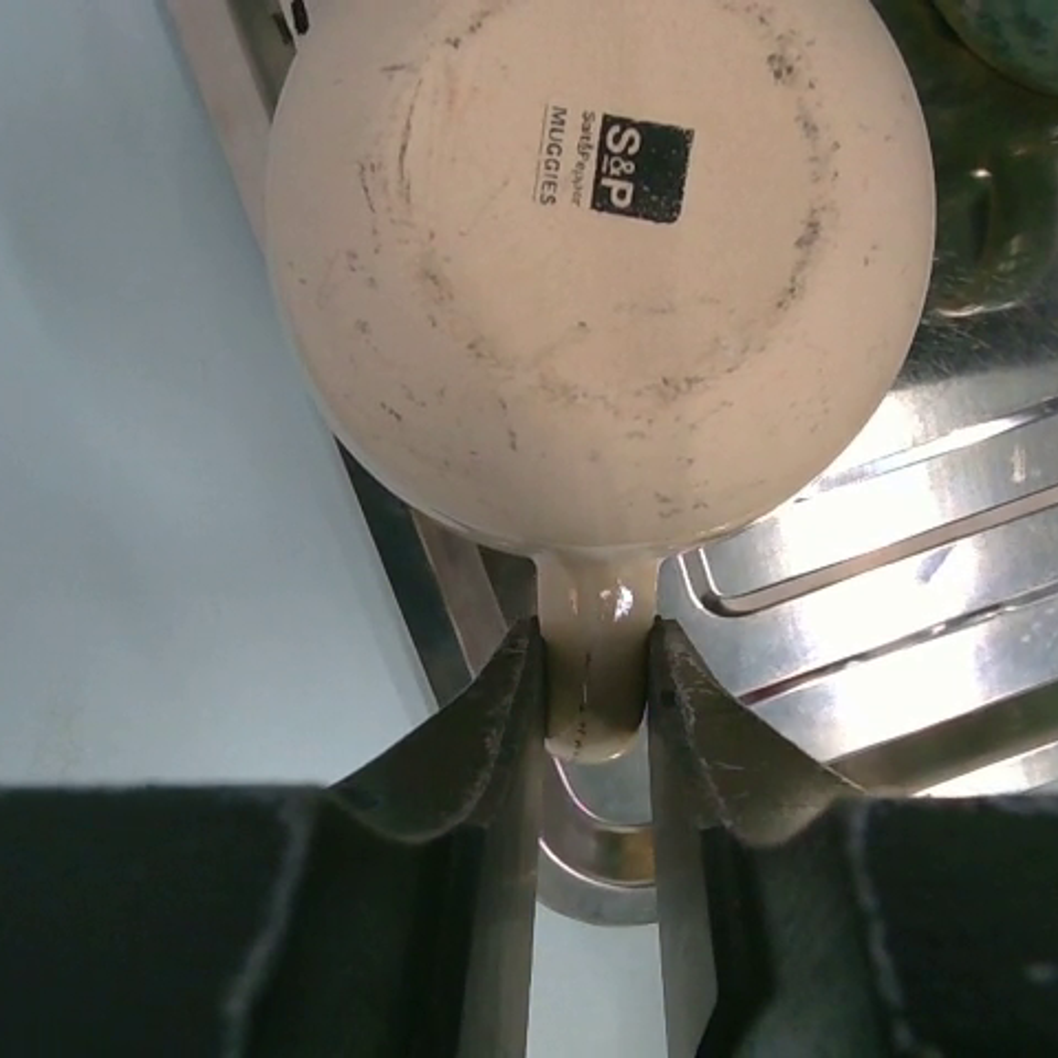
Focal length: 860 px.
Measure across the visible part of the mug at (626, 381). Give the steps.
Physical span ≈ 7.5 cm
Opposite edges: (311, 381), (891, 381)
Span in the image = 891 - 311 = 580 px
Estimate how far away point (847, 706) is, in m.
0.21
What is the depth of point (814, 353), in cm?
10.4
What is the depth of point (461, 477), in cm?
11.4
